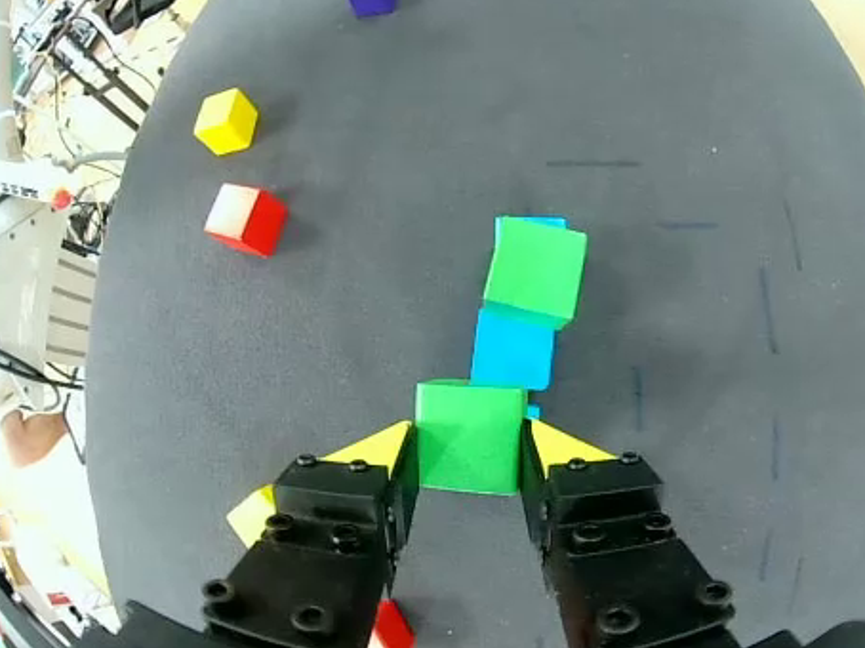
> Which fits the blank to make this false, closer to or farther from: 'the yellow cube at column 227, row 117 is ___ the camera than the green cube at column 532, row 284'?
Closer to.
> Does the yellow cube at column 227, row 117 sit sideways between the blue cube at column 515, row 349 and the image's right edge?
No.
> A gripper starting at the camera moves straight at a fixed speed. Which of the green cube at column 532, row 284 or the yellow cube at column 227, row 117 takes less time to reach?
The green cube.
> If I put my fingers on the left side of the blue cube at column 515, row 349, from the camera's view, are they between the blue cube at column 515, row 349 and the yellow cube at column 227, row 117?
Yes.
